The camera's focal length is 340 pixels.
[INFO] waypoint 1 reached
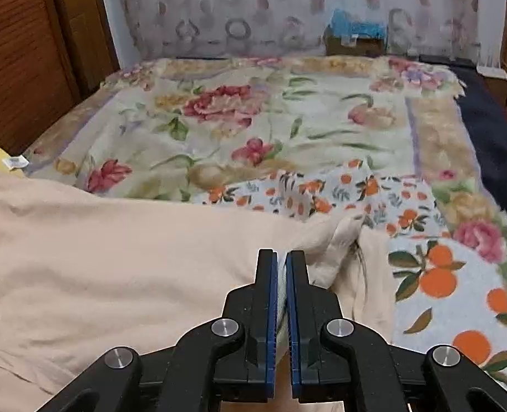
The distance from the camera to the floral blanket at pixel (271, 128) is 91.1 cm.
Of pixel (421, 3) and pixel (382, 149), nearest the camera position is pixel (382, 149).
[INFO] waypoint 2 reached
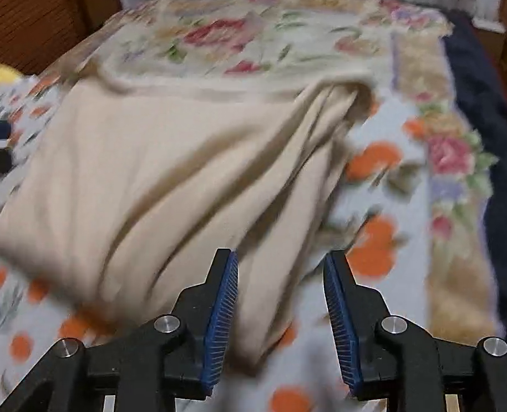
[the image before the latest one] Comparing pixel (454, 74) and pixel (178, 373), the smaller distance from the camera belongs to pixel (178, 373).
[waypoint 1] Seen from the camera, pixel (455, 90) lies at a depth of 94.2 cm.
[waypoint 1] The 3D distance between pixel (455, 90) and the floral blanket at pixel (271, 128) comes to 62.7 cm.
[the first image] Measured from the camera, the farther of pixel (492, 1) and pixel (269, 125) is pixel (492, 1).
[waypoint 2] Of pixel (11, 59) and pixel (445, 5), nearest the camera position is pixel (11, 59).
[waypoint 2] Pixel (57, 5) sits 97.6 cm from the camera.
